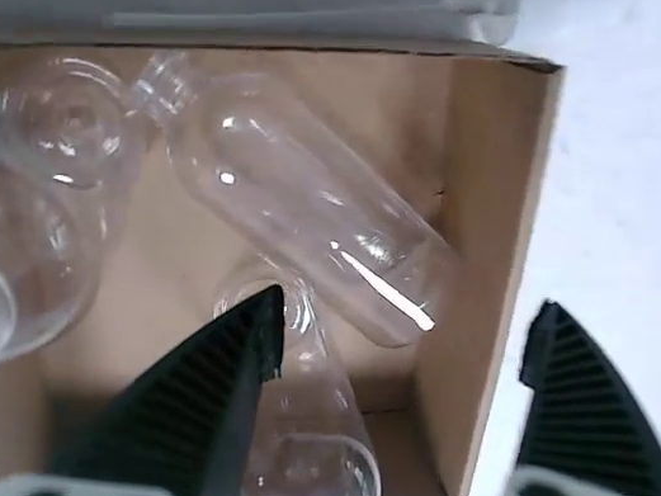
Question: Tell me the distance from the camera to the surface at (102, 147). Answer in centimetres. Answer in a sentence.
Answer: The depth is 18.4 cm.

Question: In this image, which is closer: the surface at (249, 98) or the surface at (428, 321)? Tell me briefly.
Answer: The surface at (249, 98).

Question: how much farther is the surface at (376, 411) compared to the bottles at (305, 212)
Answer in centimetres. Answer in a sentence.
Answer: Depth difference is 4.7 cm.

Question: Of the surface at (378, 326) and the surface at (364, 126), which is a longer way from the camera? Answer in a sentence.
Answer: The more distant is the surface at (378, 326).

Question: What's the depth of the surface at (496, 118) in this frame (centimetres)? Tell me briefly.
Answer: About 17.6 cm from the camera.

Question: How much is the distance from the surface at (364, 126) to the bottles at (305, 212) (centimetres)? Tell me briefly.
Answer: Roughly 3.7 cm in a straight line.

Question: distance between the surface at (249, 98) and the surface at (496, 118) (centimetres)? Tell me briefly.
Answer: ~7.9 cm

